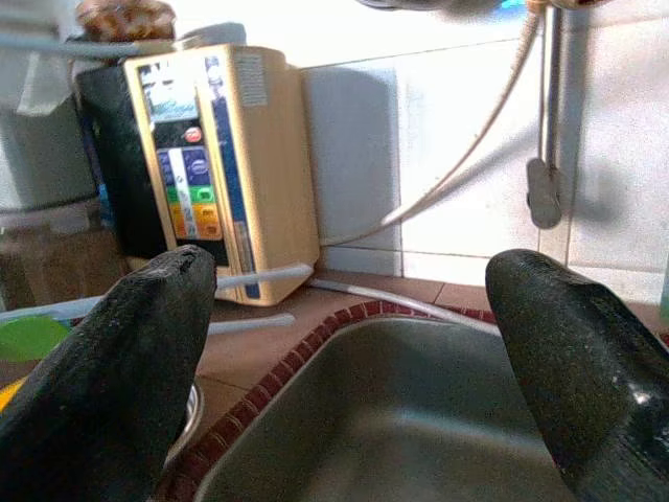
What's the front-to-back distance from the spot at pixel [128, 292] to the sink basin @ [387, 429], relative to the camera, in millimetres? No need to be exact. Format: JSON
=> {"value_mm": 431}
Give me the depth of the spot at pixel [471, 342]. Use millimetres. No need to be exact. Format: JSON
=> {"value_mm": 448}
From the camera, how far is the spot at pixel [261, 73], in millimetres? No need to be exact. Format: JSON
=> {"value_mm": 427}
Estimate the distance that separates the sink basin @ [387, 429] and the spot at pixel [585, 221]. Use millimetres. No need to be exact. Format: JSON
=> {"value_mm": 328}
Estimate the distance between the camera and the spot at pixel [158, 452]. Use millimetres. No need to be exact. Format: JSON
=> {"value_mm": 69}
